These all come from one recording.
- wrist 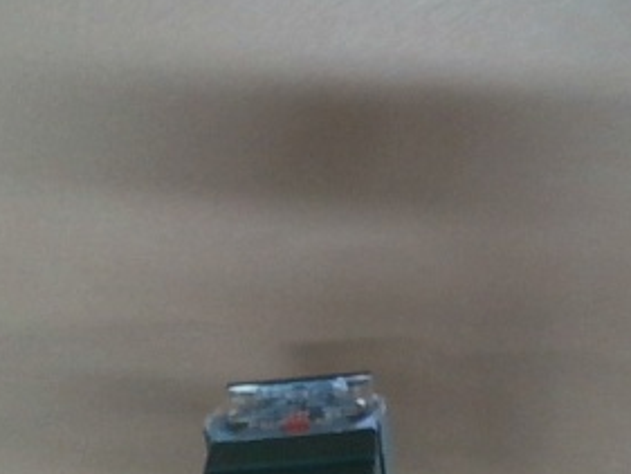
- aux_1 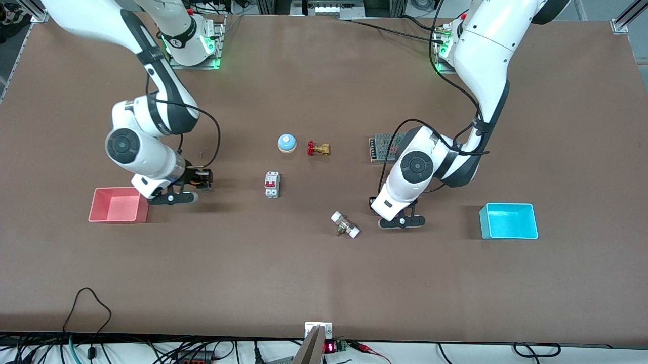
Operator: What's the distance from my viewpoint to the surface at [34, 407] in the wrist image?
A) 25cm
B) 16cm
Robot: A) 25cm
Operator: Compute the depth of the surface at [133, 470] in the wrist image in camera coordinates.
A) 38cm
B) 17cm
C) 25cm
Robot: C) 25cm
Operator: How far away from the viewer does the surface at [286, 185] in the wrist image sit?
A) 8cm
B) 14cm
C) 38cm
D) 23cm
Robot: D) 23cm
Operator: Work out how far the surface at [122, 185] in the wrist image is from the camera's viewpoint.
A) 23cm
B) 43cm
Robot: A) 23cm
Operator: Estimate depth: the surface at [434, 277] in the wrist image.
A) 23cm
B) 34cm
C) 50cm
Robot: A) 23cm
